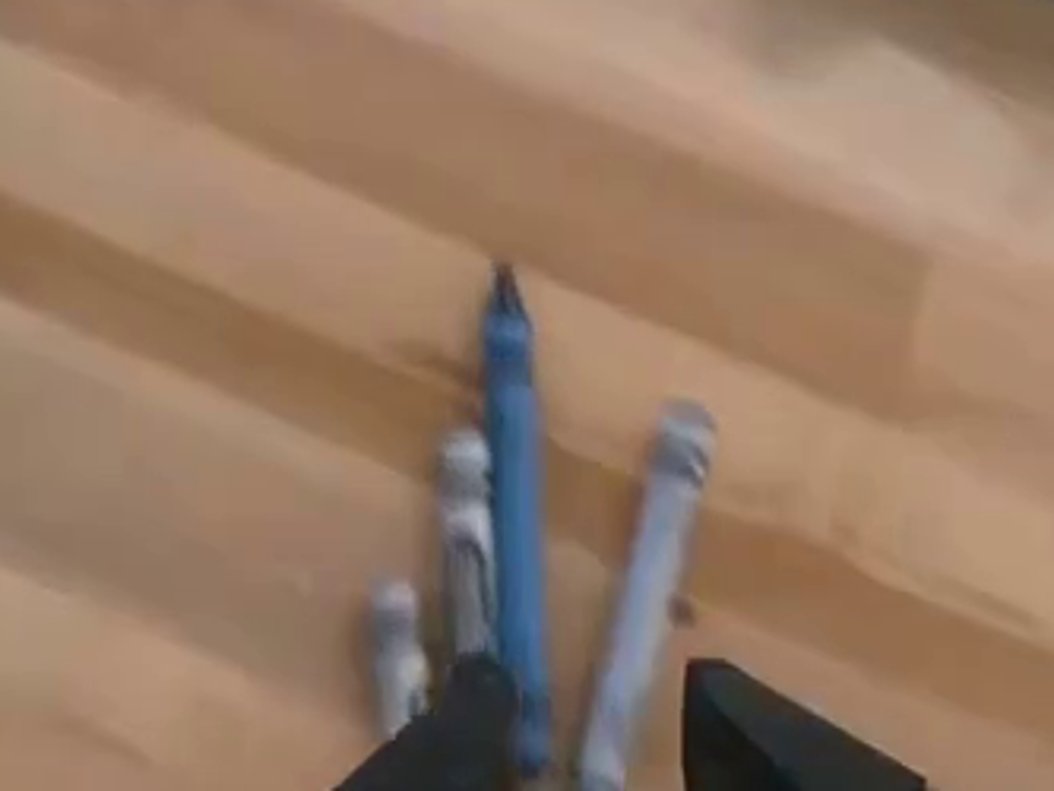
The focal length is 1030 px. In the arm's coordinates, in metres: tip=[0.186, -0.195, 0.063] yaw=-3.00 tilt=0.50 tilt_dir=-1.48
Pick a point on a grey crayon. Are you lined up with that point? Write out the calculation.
Grey crayon: pixel (631, 602)
Where the gripper would land: (562, 685)
Offset right in the image ≈ 0.012 m
Offset up in the image ≈ 0.014 m
Image right, in the arm's axes = (cos(yaw), sin(yaw)) = (cos(-3.00), sin(-3.00)) = (-0.990, -0.141)
Image up, in the arm's axes = (-sin(yaw), cos(yaw)) = (0.141, -0.990)
Move = offset right × image right + offset up × image up = 0.012 × (-0.990, -0.141) + 0.014 × (0.141, -0.990) = (-0.010, -0.016) m
Goal = tip + move = (0.186, -0.195) + (-0.010, -0.016) = (0.176, -0.211) m
Distance to move = √((-0.010)² + (-0.016)²) = 0.019 m
Lined up (within 0.02 m)? 0.019 < 0.02, so yes
